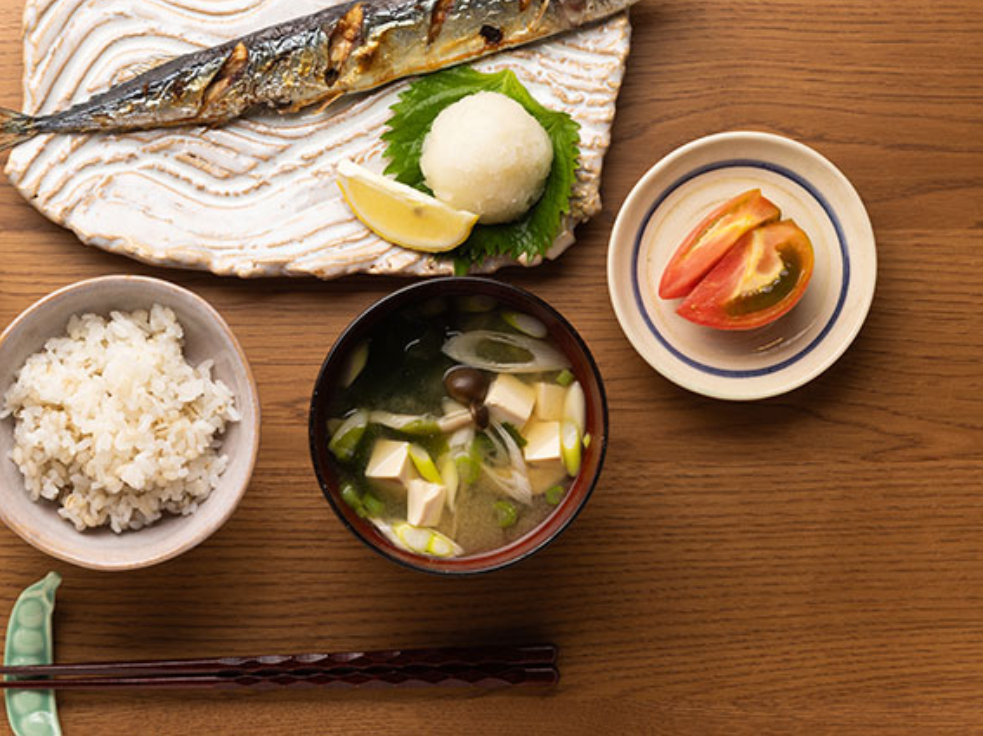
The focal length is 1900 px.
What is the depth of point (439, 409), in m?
0.712
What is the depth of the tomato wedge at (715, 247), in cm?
74.5
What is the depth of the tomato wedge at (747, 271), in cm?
74.0
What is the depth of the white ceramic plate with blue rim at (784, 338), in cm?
76.0
